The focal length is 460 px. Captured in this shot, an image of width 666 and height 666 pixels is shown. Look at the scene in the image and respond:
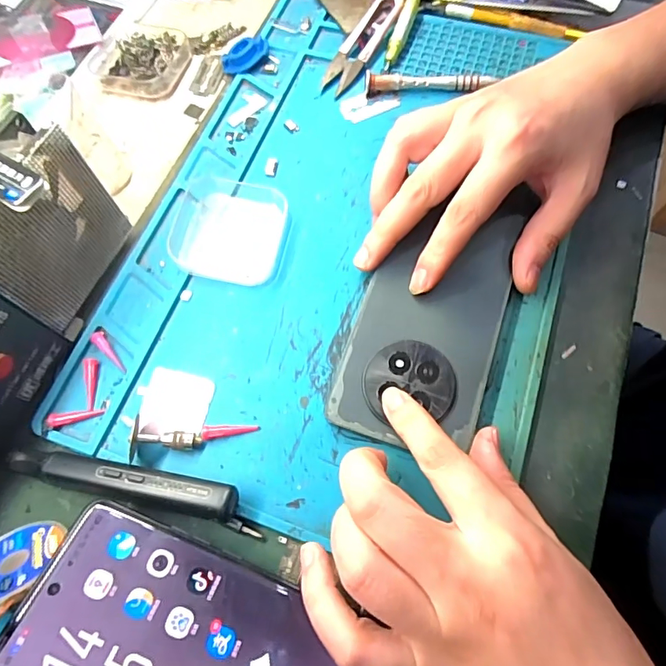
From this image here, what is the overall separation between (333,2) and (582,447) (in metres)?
0.359

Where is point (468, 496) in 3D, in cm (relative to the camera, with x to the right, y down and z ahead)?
(5.4, 6.4, 18.2)

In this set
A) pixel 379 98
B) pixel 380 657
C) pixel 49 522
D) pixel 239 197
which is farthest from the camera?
pixel 379 98

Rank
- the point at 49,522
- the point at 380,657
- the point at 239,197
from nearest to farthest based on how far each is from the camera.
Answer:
the point at 380,657, the point at 49,522, the point at 239,197

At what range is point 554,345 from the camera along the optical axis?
0.258 metres

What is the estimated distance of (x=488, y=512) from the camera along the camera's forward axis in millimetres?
177

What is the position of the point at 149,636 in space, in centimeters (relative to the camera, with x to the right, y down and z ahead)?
(-7.5, 12.4, 18.9)

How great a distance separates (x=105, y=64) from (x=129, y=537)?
33.6 centimetres

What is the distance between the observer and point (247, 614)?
0.199m

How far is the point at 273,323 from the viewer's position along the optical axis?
268mm

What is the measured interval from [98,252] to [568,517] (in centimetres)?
28.9

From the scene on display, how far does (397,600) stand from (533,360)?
0.484ft

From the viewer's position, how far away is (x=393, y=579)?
16.5cm

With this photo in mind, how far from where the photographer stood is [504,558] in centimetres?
16.6

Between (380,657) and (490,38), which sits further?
(490,38)

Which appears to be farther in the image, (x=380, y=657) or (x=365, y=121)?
(x=365, y=121)

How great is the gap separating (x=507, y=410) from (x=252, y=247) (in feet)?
0.583

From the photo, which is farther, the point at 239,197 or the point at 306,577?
the point at 239,197

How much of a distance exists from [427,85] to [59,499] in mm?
342

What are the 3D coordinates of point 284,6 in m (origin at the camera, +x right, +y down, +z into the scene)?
(-0.038, -0.258, 0.366)

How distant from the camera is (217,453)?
0.794 feet

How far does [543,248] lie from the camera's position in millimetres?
254

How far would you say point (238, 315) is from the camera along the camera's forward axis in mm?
271
